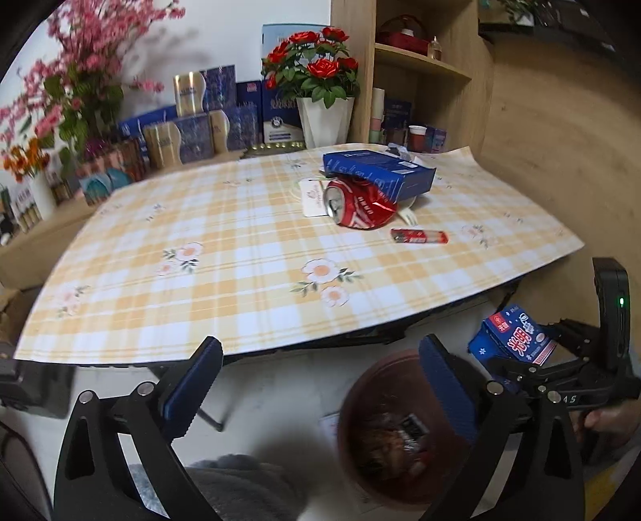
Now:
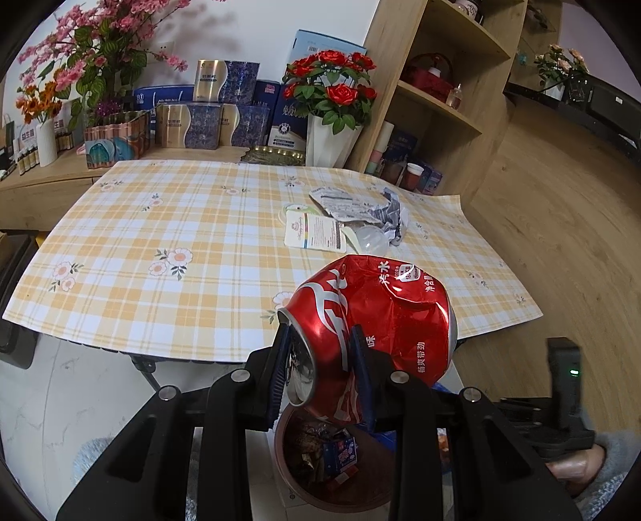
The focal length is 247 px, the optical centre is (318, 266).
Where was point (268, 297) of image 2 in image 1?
[296, 269]
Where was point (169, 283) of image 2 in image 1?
[180, 279]
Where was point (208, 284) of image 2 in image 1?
[224, 270]
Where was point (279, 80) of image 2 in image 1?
[259, 77]
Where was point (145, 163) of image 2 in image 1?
[142, 183]
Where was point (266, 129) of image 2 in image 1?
[258, 127]
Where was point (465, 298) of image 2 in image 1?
[509, 236]
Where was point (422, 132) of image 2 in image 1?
[414, 95]
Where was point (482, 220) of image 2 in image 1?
[497, 166]
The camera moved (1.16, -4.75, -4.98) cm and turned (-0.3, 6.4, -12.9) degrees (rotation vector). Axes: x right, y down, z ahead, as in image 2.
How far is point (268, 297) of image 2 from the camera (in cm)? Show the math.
Same point in image 1: (296, 269)
Lens distortion: small
Corrected for the turn = (296, 269) rotated by (0.3, -6.4, 12.9) degrees = (268, 260)
Disparity in y = 260 - 297 = -37 px
Pixels from centre = 260 - 266 = -6 px
Depth = (focal length × move down - pixels from centre × move ahead) / disparity = (247 × (-4.75) - (-6) × (-4.98)) / (-37) = (-1173.25 - 29.88) / (-37) = -1203.13 / (-37) = 32.5 cm
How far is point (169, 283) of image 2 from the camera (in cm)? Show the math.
Same point in image 1: (180, 279)
Lens distortion: too large to triangulate
Depth by eye ≈ 28.1 cm
